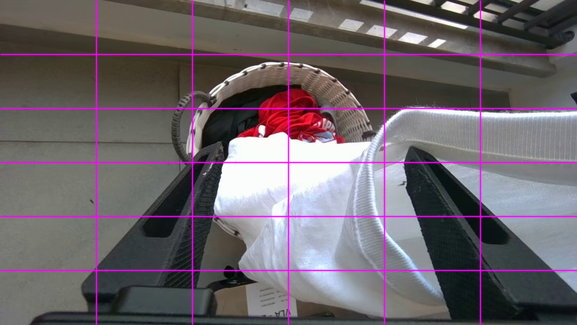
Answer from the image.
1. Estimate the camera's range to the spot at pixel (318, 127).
24.3 in
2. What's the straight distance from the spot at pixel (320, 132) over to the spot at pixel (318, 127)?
0.5 in
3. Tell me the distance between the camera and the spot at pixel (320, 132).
24.5 in
